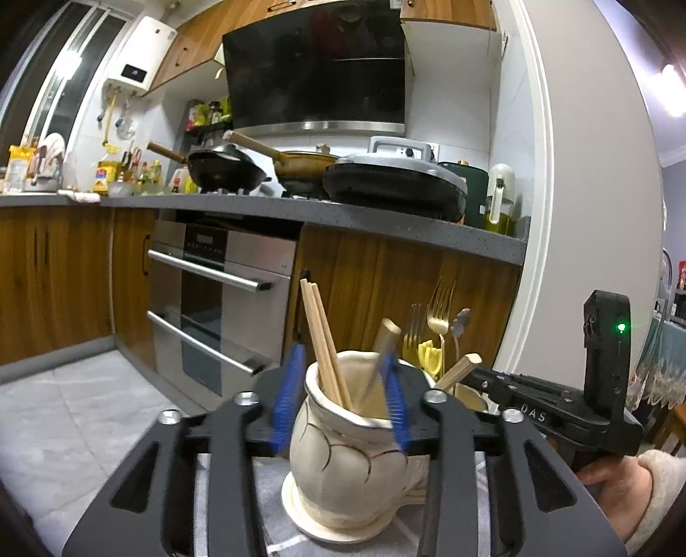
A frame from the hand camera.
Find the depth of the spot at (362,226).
Its depth is about 18 in.

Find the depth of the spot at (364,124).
Its depth is about 38 in.

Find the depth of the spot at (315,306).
Its depth is about 6 in.

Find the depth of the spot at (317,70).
Its depth is about 33 in.

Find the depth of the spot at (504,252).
Its depth is about 15 in.

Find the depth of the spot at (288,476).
Its depth is about 7 in.

